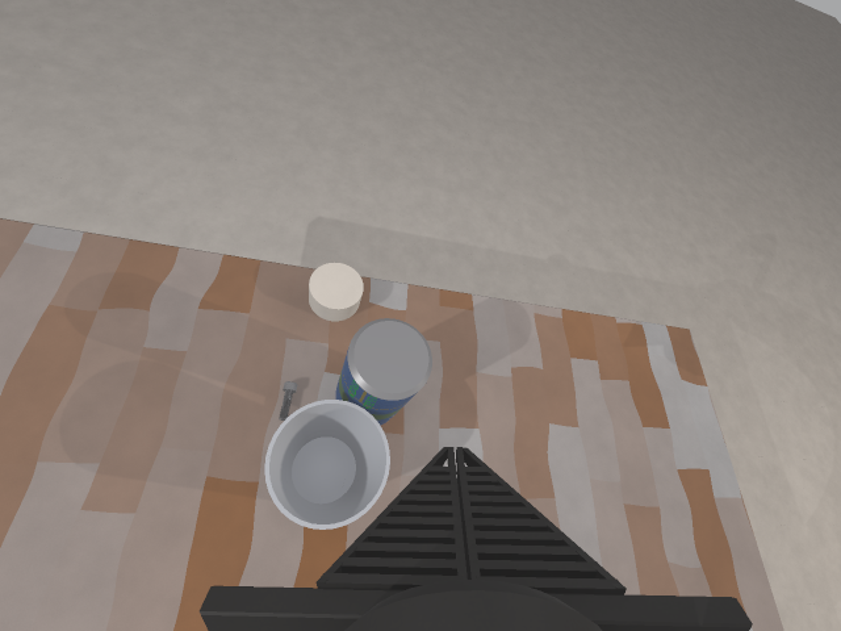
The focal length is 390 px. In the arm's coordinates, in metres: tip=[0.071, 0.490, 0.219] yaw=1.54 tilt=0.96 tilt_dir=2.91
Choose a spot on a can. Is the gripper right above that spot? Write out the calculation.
Can: pixel (384, 367)
Spot straight below the gripper: (368, 482)
Error right in the image ~ -0.005 m (as if seen from straight overhead; perspective puts the point's pixel right of the landing spot)
Error up in the image ~ 0.075 m
Image right, in the arm's axes = (cos(yaw), sin(yaw)) = (cos(1.54), sin(1.54)) = (0.031, 1.000)
Image up, in the arm's axes = (-sin(yaw), cos(yaw)) = (-1.000, 0.031)
Move = error right * image right + error up * image up = -0.005 * (0.031, 1.000) + 0.075 * (-1.000, 0.031) = (-0.075, -0.003) m
New position = tip + move = (0.071, 0.490) + (-0.075, -0.003) = (-0.004, 0.487) m
Distance to move = sqrt((-0.075)**2 + (-0.003)**2) = 0.075 m
Lined up (within 0.02 m)? 0.075 >= 0.02, so no
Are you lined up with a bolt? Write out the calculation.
Bolt: pixel (287, 400)
Spot straight below the gripper: (368, 482)
Error right in the image ~ -0.077 m
Error up in the image ~ 0.072 m
Image right, in the arm's axes = (cos(yaw), sin(yaw)) = (cos(1.54), sin(1.54)) = (0.031, 1.000)
Image up, in the arm's axes = (-sin(yaw), cos(yaw)) = (-1.000, 0.031)
Move = error right * image right + error up * image up = -0.077 * (0.031, 1.000) + 0.072 * (-1.000, 0.031) = (-0.074, -0.075) m
New position = tip + move = (0.071, 0.490) + (-0.074, -0.075) = (-0.003, 0.415) m
Distance to move = sqrt((-0.074)**2 + (-0.075)**2) = 0.105 m
Lined up (within 0.02 m)? 0.105 >= 0.02, so no
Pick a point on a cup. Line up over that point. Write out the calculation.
Cup: pixel (327, 464)
Spot straight below the gripper: (368, 482)
Error right in the image ~ -0.033 m
Error up in the image ~ 0.017 m
Image right, in the arm's axes = (cos(yaw), sin(yaw)) = (cos(1.54), sin(1.54)) = (0.031, 1.000)
Image up, in the arm's axes = (-sin(yaw), cos(yaw)) = (-1.000, 0.031)
Move = error right * image right + error up * image up = -0.033 * (0.031, 1.000) + 0.017 * (-1.000, 0.031) = (-0.018, -0.032) m
New position = tip + move = (0.071, 0.490) + (-0.018, -0.032) = (0.053, 0.458) m
Distance to move = sqrt((-0.018)**2 + (-0.032)**2) = 0.037 m
Lined up already (within 0.02 m)? 0.037 >= 0.02, so no
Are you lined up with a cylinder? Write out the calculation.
Cylinder: pixel (335, 291)
Spot straight below the gripper: (368, 482)
Error right in the image ~ -0.046 m
Error up in the image ~ 0.184 m
Image right, in the arm's axes = (cos(yaw), sin(yaw)) = (cos(1.54), sin(1.54)) = (0.031, 1.000)
Image up, in the arm's axes = (-sin(yaw), cos(yaw)) = (-1.000, 0.031)
Move = error right * image right + error up * image up = -0.046 * (0.031, 1.000) + 0.184 * (-1.000, 0.031) = (-0.185, -0.040) m
New position = tip + move = (0.071, 0.490) + (-0.185, -0.040) = (-0.114, 0.450) m
Distance to move = sqrt((-0.185)**2 + (-0.040)**2) = 0.189 m
Lined up (within 0.02 m)? 0.189 >= 0.02, so no
